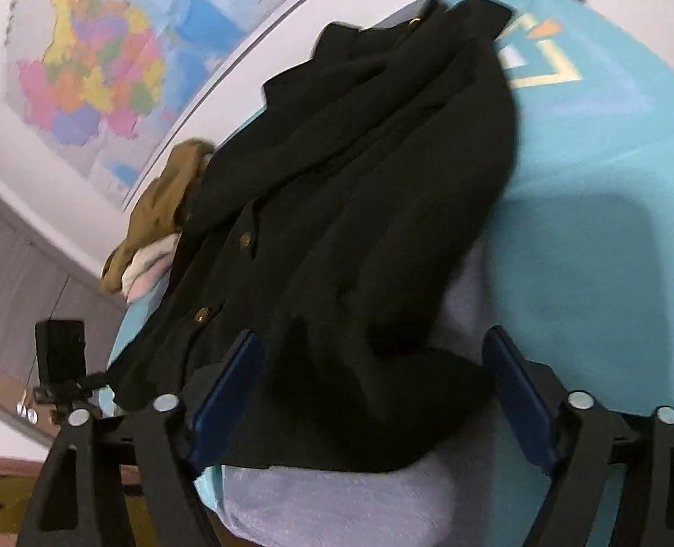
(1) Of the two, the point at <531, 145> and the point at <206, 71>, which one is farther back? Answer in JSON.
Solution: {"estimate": "point at <206, 71>"}
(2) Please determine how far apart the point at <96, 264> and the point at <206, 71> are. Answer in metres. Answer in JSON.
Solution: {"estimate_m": 1.289}
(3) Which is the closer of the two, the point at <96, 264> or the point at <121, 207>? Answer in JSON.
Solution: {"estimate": "point at <121, 207>"}
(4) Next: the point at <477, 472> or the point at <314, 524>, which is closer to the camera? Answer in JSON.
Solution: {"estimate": "point at <477, 472>"}
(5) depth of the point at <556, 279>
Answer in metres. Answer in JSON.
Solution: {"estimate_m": 0.110}
